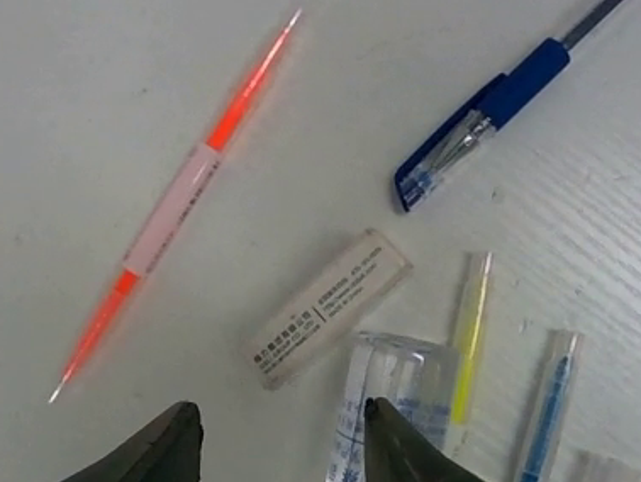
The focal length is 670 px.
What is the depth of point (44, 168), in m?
0.23
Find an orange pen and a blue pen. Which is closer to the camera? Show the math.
Orange pen: at (183, 194), depth ≈ 22.2 cm
Blue pen: at (507, 94), depth ≈ 19.7 cm
Compare the depths: 19.7 < 22.2
Closer: blue pen
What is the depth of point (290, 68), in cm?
21.5
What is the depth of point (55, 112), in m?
0.23
